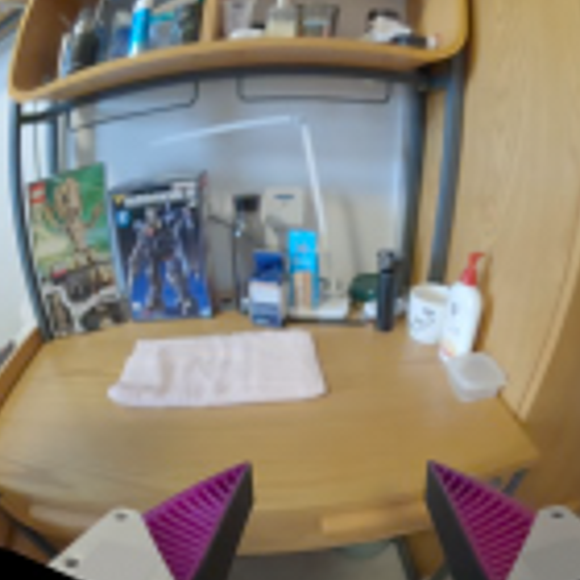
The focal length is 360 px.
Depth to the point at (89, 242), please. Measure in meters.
0.695 meters or so.

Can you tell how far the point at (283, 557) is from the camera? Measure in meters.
It's 0.945 meters away.

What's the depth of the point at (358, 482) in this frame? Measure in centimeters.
Roughly 38.8 centimeters from the viewpoint.

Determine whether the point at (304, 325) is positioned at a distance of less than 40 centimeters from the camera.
no

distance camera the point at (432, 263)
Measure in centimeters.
It's roughly 71.6 centimeters from the lens.

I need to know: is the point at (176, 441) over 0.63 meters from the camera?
no

